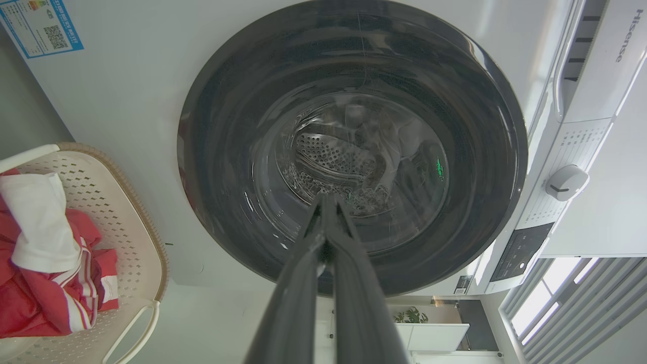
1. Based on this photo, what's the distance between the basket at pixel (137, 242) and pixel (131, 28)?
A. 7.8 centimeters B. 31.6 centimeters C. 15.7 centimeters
B
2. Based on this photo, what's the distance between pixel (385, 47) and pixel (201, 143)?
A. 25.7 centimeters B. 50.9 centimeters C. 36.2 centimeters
A
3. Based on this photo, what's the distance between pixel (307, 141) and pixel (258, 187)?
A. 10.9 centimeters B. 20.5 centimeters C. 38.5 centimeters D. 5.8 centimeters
A
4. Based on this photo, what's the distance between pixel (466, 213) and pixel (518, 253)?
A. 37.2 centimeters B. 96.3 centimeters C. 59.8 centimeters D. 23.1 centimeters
D
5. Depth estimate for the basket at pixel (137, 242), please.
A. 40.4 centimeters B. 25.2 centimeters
A
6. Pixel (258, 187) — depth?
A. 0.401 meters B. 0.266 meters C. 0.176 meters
A
